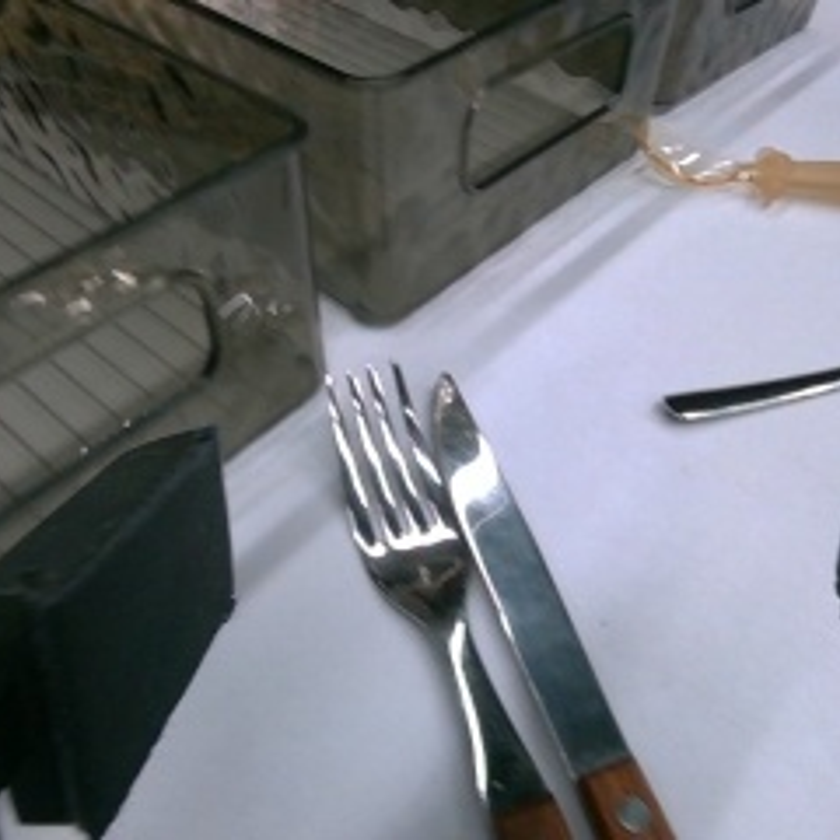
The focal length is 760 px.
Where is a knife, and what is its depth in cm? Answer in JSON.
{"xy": [614, 792], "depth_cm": 14.3}
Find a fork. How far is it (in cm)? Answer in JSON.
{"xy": [414, 551], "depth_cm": 17.9}
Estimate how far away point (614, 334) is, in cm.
23.5
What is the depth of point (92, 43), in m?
0.20
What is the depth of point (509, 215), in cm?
24.6
